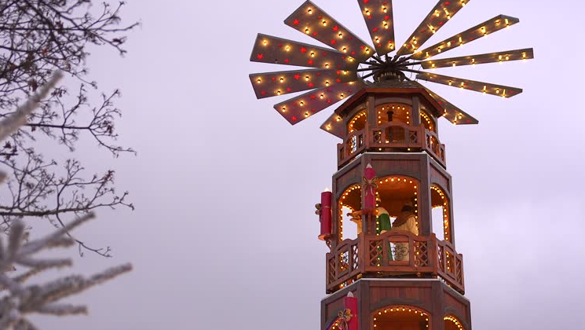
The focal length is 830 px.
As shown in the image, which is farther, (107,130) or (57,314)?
(107,130)

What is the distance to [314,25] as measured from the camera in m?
20.9

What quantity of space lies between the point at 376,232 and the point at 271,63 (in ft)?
16.5

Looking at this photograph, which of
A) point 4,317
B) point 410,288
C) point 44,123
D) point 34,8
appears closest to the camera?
point 4,317

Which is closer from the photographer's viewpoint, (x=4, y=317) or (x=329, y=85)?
(x=4, y=317)

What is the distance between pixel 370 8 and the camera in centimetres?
2078

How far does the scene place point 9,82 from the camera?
28.2 feet

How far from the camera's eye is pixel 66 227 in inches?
162

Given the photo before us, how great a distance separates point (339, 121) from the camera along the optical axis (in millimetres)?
24771

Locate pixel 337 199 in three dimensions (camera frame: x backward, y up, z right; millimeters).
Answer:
(-21430, -878, 1152)

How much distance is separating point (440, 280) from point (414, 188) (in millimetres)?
3292

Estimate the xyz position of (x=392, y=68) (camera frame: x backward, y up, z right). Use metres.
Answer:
(-22.24, 2.57, 2.66)

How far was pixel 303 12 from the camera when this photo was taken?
67.5 ft

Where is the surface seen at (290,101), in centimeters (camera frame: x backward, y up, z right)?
(-2258, 171, -6)

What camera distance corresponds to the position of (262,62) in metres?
21.3

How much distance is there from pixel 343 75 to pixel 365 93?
2.86 feet

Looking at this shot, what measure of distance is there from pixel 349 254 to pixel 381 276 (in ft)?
3.03

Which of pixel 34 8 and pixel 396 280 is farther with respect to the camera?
pixel 396 280

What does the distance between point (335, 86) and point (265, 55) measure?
217 cm

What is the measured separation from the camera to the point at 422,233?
20.0 metres

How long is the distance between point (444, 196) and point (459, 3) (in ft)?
16.1

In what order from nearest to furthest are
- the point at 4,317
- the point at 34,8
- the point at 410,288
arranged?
the point at 4,317 < the point at 34,8 < the point at 410,288

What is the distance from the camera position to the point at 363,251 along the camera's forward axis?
19303mm
